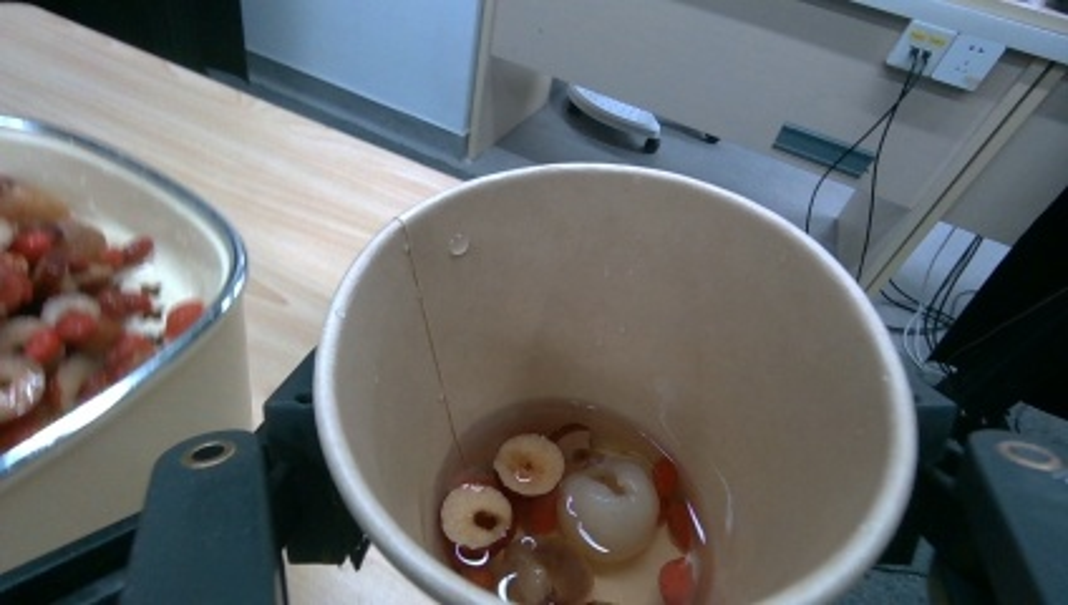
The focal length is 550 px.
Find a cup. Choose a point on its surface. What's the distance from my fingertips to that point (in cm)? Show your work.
Where the fingertips would meet: at (575, 334), depth ≈ 11.2 cm
Cup: at (618, 379), depth ≈ 13.0 cm
Ahead = object depth − fingertip depth = 13.0 − 11.2 = 1.8 cm
Right of the fingertips ≈ 1.2 cm
Down from the fingertips ≈ 1.2 cm
Straight-line distance = √(ahead² + right² + down²) = √(1.8² + 1.2² + 1.2²) = 2.5 cm
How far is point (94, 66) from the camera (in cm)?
47.3
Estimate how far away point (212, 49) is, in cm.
148.0
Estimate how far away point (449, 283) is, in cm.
9.7
